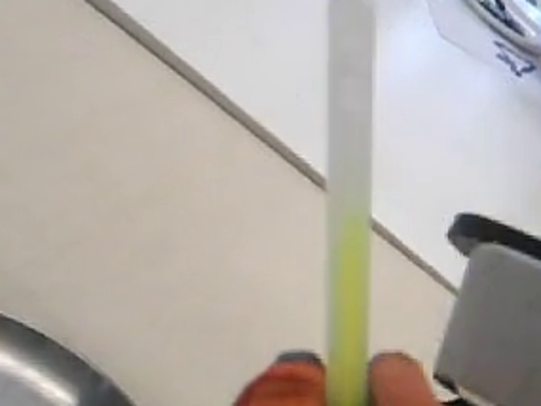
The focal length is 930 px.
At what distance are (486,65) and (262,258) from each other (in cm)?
87.4

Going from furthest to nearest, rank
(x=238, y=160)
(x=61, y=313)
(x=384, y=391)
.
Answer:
(x=238, y=160) → (x=61, y=313) → (x=384, y=391)

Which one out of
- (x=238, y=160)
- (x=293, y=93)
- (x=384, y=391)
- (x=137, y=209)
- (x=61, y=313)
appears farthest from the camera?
(x=293, y=93)

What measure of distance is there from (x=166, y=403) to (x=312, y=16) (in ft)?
2.35

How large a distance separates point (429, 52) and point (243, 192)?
25.97 inches

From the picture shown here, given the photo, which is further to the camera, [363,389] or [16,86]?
[16,86]

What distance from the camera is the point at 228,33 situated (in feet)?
3.21

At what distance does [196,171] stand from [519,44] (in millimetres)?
1097

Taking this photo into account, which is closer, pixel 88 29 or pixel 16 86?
pixel 16 86

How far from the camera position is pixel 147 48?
87.7cm

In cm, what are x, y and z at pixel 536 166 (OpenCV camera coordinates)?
(35.5, -4.9, 122.7)

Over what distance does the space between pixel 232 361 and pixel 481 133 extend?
0.69 meters

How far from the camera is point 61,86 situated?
74.3 centimetres

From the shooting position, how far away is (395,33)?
4.317ft

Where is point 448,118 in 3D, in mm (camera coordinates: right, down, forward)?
(227, -108, 1174)

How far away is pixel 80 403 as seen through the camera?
50.5 centimetres

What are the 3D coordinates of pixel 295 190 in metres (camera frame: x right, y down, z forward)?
(0.022, -0.011, 0.821)

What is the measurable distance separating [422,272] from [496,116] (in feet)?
1.73

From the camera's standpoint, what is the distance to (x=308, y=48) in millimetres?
1076

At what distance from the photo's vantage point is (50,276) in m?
0.58

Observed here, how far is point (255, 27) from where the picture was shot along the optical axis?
1.03 meters

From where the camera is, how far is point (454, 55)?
55.42 inches

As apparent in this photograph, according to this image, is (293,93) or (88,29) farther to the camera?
(293,93)
